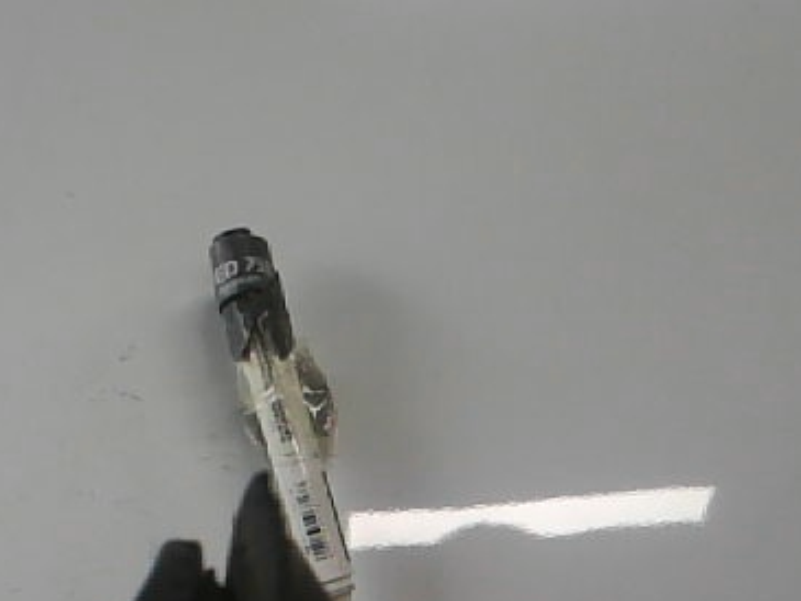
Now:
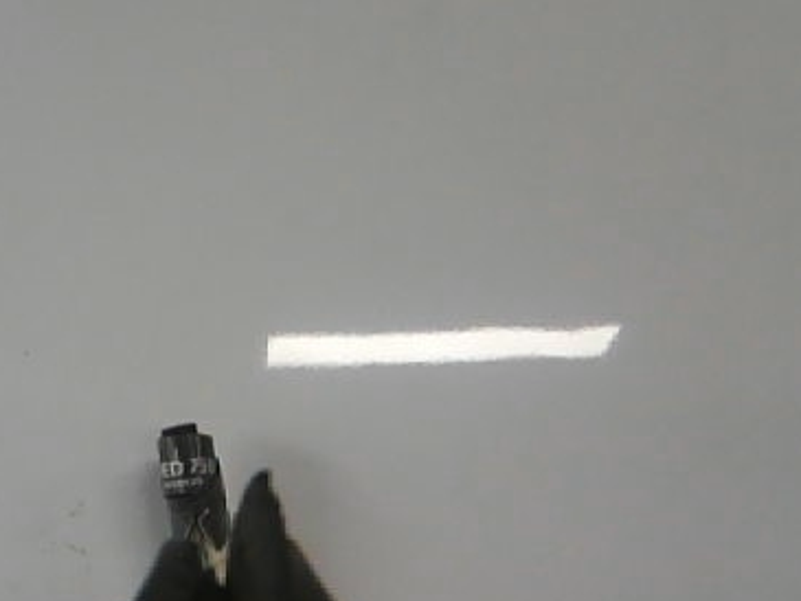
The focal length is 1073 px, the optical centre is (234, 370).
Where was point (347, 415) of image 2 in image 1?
[418, 233]
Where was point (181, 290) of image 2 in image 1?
[227, 119]
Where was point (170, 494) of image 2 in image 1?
[225, 300]
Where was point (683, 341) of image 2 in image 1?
[785, 129]
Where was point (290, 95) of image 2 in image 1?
out of view
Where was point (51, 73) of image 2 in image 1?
out of view
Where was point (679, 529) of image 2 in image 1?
out of view
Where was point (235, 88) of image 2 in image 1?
out of view
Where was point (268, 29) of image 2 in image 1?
out of view
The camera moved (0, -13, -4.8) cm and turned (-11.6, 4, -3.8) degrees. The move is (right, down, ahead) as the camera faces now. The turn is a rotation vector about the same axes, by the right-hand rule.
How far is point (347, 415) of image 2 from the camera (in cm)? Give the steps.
Same point in image 1: (418, 233)
Lens distortion: small
Corrected for the turn = (418, 233) rotated by (11.6, -4, 3.8) degrees = (365, 17)
Parallax in y = 17 − 415 = -398 px
Pixels from centre = 17 − 370 = -353 px
Depth = (focal length × move down − pixels from centre × move ahead) / parallax = (1073 × (-13) − (-353) × (-4.8)) / (-398) = (-13949 − 1694.4) / (-398) = -15643.4 / (-398) = 39.3 cm
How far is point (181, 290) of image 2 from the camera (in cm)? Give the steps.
Same point in image 1: (227, 119)
Lens distortion: small
Corrected for the turn = (227, 119) rotated by (11.6, -4, 3.8) degrees = (174, -128)
Parallax in y = -128 − 290 = -418 px
Pixels from centre = -128 − 370 = -498 px
Depth = (focal length × move down − pixels from centre × move ahead) / parallax = (1073 × (-13) − (-498) × (-4.8)) / (-418) = (-13949 − 2390.4) / (-418) = -16339.4 / (-418) = 39.1 cm
